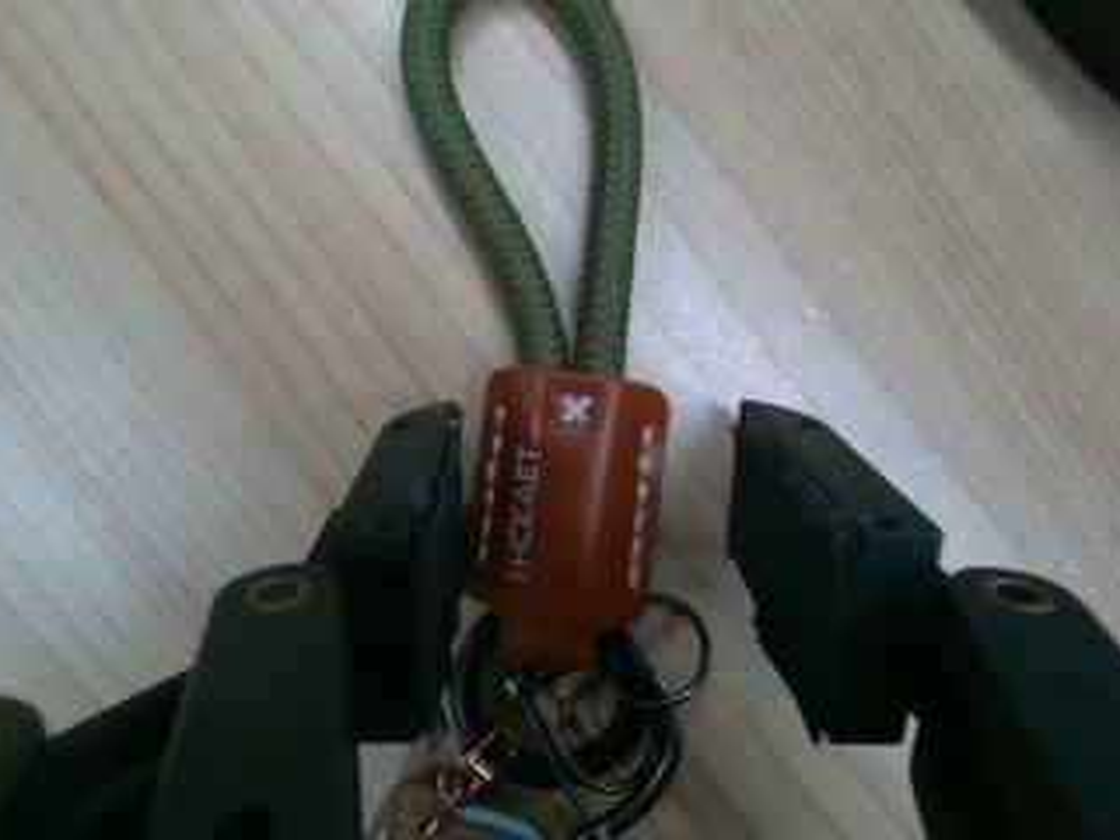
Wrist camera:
Jaw opening for the orange tag near x=568, y=467, in meters? Just the number. 0.025
Whats the length of the orange tag near x=568, y=467
In meters, please. Just the number. 0.038
